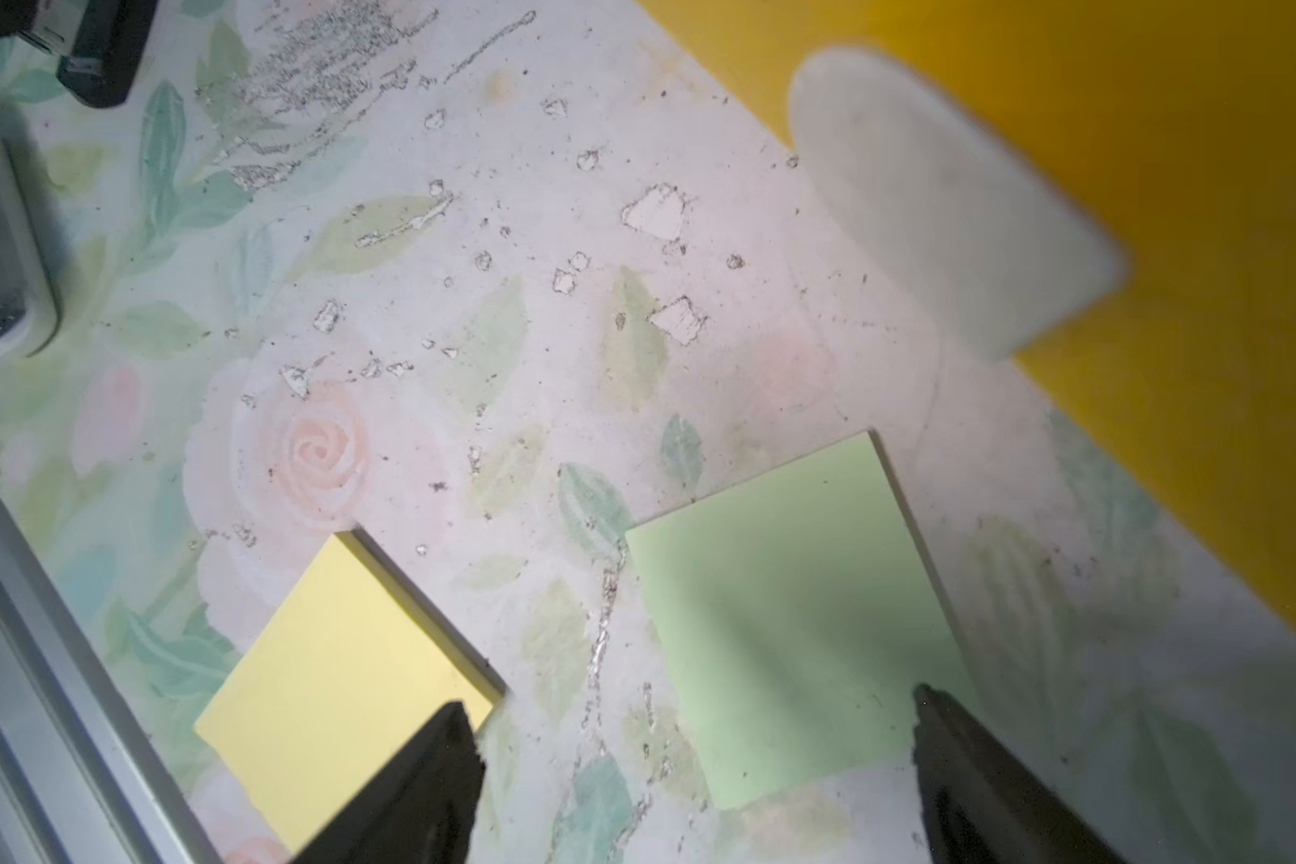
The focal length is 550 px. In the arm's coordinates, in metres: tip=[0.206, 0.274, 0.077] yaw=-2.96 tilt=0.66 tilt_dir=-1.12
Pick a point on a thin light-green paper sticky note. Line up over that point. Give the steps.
Thin light-green paper sticky note: at (797, 627)
Where the gripper would land: (744, 636)
Offset right in the image ≈ 0.015 m
Offset up in the image ≈ 0.002 m
Image right, in the arm's axes = (cos(yaw), sin(yaw)) = (cos(-2.96), sin(-2.96)) = (-0.984, -0.181)
Image up, in the arm's axes = (-sin(yaw), cos(yaw)) = (0.181, -0.984)
Move = offset right · image right + offset up · image up = 0.015 · (-0.984, -0.181) + 0.002 · (0.181, -0.984) = (-0.014, -0.005) m
Goal = tip + move = (0.206, 0.274) + (-0.014, -0.005) = (0.192, 0.269) m
Distance to move = √((-0.014)² + (-0.005)²) = 0.015 m
Already lined up (within 0.02 m)? 0.015 < 0.02, so yes
